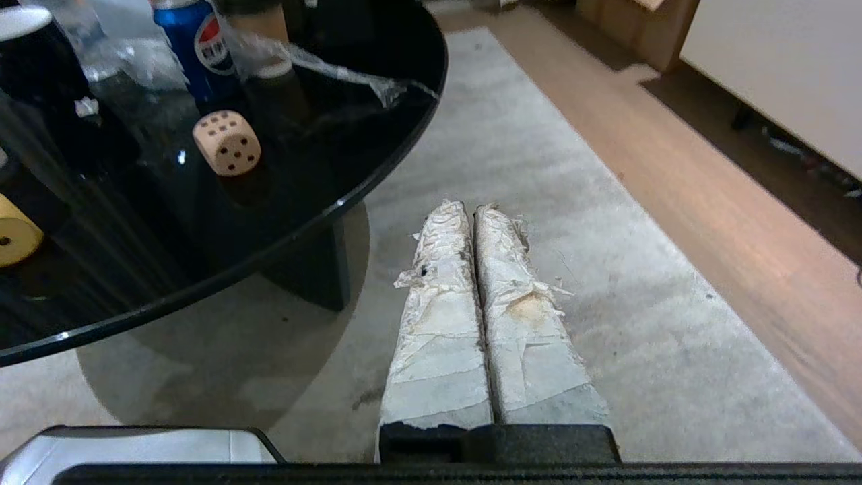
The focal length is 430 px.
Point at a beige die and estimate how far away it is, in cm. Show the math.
Position in the image: (227, 143)
Edge pixels: (210, 113), (246, 172)
Size in the image = √((246 − 210)² + (172 − 113)²) = 69 px
Physical size ≈ 6.9 cm
Distance from the camera = focal length × physical size / size in the image = 430 × 6.9 / 69 = 43.0 cm
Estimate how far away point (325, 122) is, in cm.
52.1
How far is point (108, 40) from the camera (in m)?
0.611
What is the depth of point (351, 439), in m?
0.696
